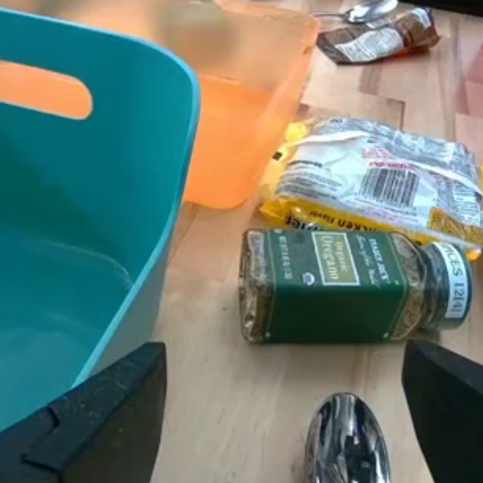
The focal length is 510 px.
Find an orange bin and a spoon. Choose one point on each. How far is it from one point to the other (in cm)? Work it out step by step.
Orange bin: at (243, 40), depth ≈ 42.1 cm
Spoon: at (348, 471), depth ≈ 19.9 cm
Gap in the image plane ≈ 27.3 cm
Depth gap = 42.1 - 19.9 = 22.2 cm
Straight-line distance = √(gap in the image plane² + depth gap²) = √(27.3² + 22.2²) = 35.2 cm
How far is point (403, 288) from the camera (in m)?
0.232
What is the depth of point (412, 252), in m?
0.246
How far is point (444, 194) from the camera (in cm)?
28.6
